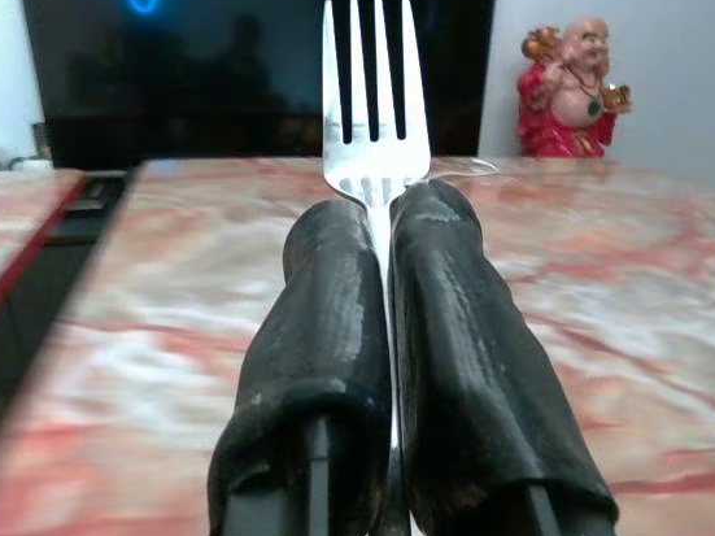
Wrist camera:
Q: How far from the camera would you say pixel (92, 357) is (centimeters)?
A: 33.5 centimeters
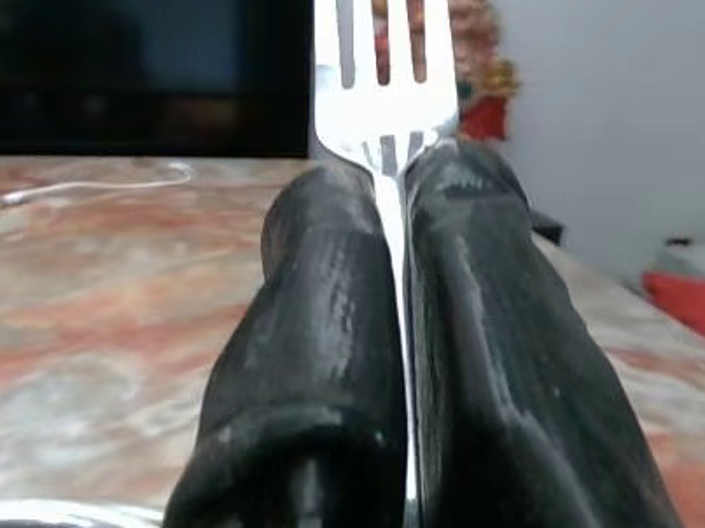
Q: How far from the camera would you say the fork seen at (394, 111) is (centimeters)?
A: 11.5 centimeters
